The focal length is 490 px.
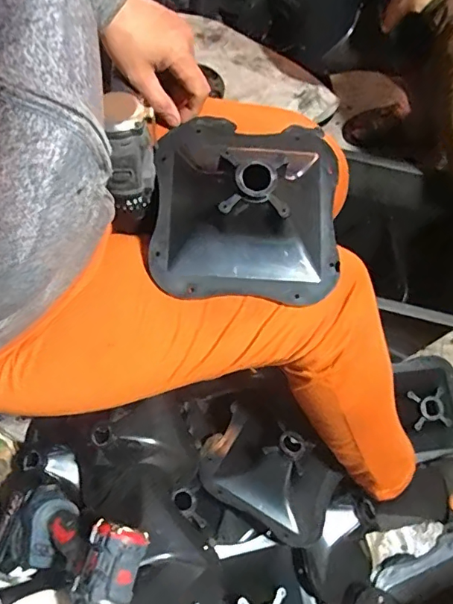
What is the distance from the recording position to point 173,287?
1.536 feet

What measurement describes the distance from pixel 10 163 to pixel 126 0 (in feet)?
0.924

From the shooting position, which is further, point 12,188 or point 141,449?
point 141,449

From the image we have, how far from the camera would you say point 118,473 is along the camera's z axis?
0.635 metres

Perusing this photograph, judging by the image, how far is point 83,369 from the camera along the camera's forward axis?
470 millimetres

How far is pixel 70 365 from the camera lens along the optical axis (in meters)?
0.467

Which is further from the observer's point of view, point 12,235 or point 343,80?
point 343,80

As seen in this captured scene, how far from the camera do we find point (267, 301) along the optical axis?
18.87 inches

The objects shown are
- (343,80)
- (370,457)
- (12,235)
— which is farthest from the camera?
(343,80)

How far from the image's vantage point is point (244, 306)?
480 millimetres

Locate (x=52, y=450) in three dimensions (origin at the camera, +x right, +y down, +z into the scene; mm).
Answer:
(-256, 219, 693)

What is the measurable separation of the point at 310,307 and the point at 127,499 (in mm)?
364

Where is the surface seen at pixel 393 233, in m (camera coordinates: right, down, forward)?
(0.285, -0.115, 0.854)

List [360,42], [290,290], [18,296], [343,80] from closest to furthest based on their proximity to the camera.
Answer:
[18,296] → [290,290] → [360,42] → [343,80]

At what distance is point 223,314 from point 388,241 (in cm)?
48.5

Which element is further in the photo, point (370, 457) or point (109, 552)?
point (370, 457)

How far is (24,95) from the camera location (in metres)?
0.264

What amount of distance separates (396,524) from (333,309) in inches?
18.78

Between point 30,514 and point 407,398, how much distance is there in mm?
592

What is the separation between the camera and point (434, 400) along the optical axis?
78.0 centimetres

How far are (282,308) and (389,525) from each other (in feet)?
1.634

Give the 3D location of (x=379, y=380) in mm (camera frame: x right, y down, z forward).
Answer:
(175, 91, 558)

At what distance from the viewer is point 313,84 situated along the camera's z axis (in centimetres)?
82.8
